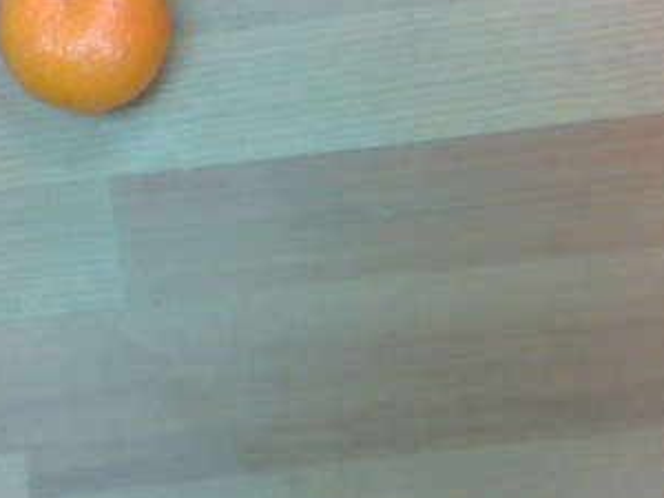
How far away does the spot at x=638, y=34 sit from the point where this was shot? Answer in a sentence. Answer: I'd estimate 43.2 centimeters.
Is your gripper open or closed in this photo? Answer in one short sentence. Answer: I can't tell, because no part of my gripper is visible in the photo.
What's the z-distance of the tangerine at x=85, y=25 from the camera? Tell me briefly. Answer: 38.6 centimeters or so.
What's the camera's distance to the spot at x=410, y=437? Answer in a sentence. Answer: Its depth is about 42.4 centimeters.
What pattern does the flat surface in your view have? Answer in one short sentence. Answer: It has a wood-grain pattern of lighter and darker strips.
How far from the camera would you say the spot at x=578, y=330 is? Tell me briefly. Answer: Looks like 42.7 centimeters.
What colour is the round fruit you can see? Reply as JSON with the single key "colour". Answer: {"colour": "orange"}
